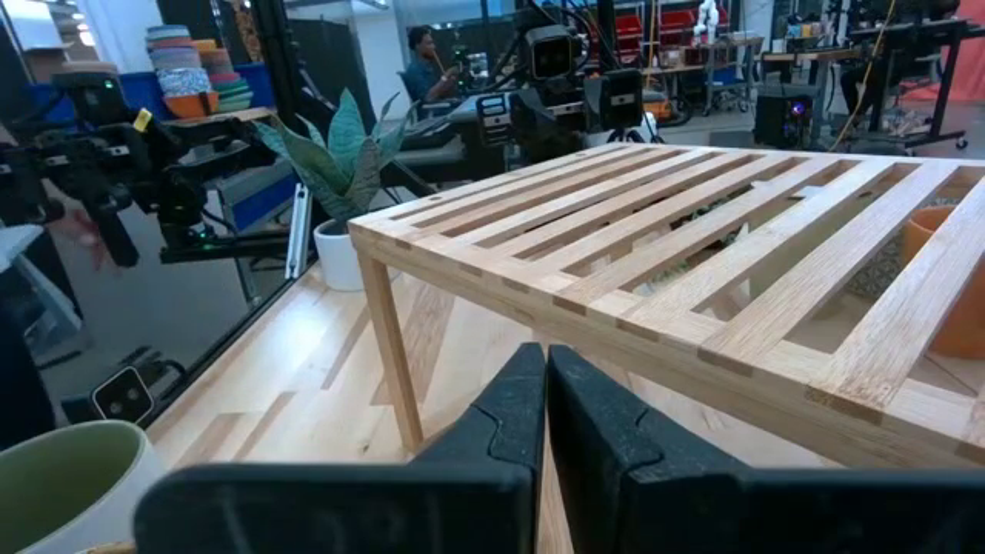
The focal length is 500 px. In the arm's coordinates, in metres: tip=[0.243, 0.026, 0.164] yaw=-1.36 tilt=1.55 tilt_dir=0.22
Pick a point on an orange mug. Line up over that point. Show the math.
Orange mug: pixel (959, 340)
Spot straight below the gripper: (549, 433)
Gap right in the picture ≈ 0.326 m
Gap up in the picture ≈ 0.244 m
Picture right, in the arm's axes = (cos(yaw), sin(yaw)) = (cos(-1.36), sin(-1.36)) = (0.209, -0.978)
Picture up, in the arm's axes = (-sin(yaw), cos(yaw)) = (0.978, 0.209)
Move = gap right · picture right + gap up · picture up = 0.326 · (0.209, -0.978) + 0.244 · (0.978, 0.209) = (0.307, -0.268) m
Goal = tip + move = (0.243, 0.026) + (0.307, -0.268) = (0.550, -0.242) m
Distance to move = √(0.307² + (-0.268)²) = 0.408 m
Lined up to begin with (within 0.02 m)? 0.408 ≥ 0.02, so no
